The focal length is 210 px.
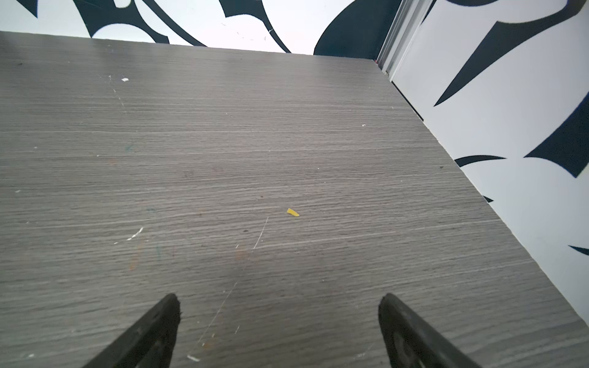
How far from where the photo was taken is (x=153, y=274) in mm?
140

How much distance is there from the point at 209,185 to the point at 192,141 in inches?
2.37

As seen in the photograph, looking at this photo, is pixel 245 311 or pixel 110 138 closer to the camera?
pixel 245 311

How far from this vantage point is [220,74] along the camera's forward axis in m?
0.307

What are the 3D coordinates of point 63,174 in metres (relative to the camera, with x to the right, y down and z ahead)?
(-0.185, -0.010, 0.176)

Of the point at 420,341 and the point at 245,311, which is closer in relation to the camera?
the point at 420,341

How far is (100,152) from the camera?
0.194 m

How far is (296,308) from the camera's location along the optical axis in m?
0.138

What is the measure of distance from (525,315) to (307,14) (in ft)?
1.464

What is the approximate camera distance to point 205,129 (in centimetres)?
23.2

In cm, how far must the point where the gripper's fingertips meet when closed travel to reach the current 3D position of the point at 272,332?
4.9

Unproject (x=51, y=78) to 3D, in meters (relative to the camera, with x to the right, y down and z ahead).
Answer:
(-0.279, -0.123, 0.251)

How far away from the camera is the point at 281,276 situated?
0.149 meters

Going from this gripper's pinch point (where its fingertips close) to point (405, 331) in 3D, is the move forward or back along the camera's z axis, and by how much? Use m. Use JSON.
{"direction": "back", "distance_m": 0.021}

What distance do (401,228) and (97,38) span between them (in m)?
0.513

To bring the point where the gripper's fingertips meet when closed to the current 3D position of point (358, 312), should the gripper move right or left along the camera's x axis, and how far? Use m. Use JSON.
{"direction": "right", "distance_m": 0.055}

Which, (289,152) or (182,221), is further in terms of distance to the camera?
(289,152)

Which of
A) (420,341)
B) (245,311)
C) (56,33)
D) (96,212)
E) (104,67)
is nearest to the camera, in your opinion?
(420,341)

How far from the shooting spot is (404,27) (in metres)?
0.376

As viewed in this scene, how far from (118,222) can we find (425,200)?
27.8 cm

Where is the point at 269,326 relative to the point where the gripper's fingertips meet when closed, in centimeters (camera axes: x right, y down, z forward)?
(-0.6, 3.3, 3.6)

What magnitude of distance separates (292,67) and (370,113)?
15.0cm

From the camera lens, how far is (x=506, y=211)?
0.859 feet

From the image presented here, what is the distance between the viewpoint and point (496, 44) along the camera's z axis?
26.3 centimetres

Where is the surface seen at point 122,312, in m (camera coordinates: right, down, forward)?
(-0.096, 0.072, 0.125)

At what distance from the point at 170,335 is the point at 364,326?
0.392 feet

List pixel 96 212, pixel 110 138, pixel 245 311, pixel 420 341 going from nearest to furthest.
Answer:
pixel 420 341 < pixel 245 311 < pixel 96 212 < pixel 110 138
